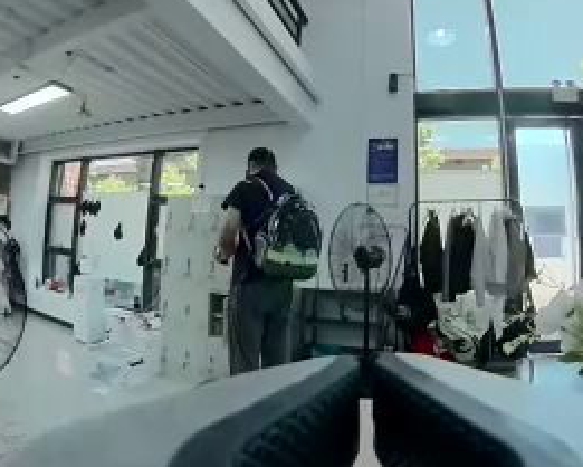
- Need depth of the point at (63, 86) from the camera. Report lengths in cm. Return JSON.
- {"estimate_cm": 248.0}
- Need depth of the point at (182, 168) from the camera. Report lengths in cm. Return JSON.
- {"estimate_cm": 419.5}
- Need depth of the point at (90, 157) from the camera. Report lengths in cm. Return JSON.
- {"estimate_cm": 486.8}
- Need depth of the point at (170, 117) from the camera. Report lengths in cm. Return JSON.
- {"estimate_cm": 396.2}
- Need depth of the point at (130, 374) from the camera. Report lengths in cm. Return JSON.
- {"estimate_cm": 301.2}
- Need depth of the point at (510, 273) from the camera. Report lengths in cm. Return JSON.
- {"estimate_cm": 227.3}
